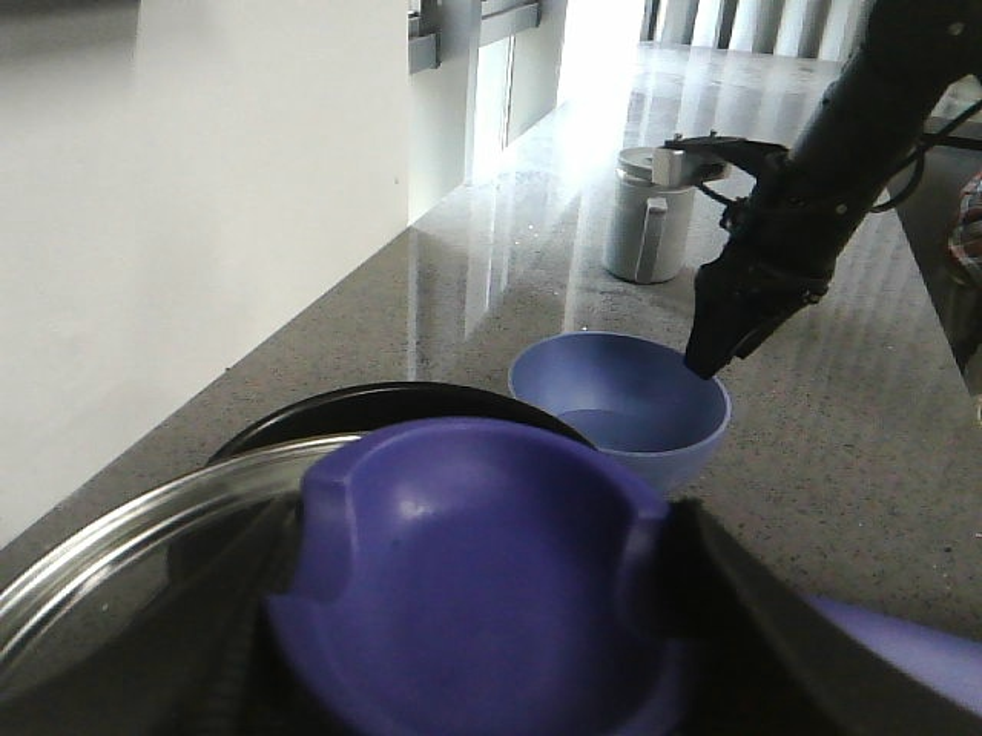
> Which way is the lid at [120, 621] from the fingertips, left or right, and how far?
left 3.8 cm
